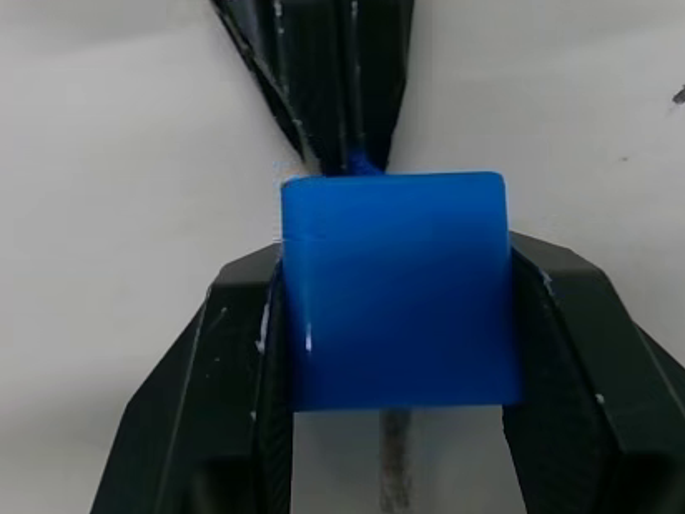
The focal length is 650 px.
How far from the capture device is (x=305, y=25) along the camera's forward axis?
85 mm

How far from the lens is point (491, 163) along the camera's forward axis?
0.110 meters

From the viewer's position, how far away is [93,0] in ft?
0.371

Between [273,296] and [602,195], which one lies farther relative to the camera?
[602,195]

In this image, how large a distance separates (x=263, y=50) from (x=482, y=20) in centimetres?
5.0

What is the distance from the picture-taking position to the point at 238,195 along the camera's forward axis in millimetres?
107

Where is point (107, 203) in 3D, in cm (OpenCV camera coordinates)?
(-3.9, -0.9, 10.6)

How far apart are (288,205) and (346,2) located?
0.028 m

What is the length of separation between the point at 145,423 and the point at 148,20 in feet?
0.253

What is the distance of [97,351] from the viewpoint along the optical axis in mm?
101

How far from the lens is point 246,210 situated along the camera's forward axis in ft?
0.350

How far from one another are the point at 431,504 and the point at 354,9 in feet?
0.227

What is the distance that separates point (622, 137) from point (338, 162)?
0.056 m

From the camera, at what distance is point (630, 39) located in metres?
0.118

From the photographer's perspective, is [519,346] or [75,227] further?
[75,227]

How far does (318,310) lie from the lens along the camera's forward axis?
3.13 inches

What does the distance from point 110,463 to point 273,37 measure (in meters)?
0.055

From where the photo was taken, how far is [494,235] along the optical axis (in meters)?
0.080

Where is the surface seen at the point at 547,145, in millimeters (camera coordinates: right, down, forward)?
(35, -19, 112)

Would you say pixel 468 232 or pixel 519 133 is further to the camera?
pixel 519 133

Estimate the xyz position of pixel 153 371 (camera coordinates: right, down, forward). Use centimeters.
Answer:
(-2.0, 1.2, 6.9)
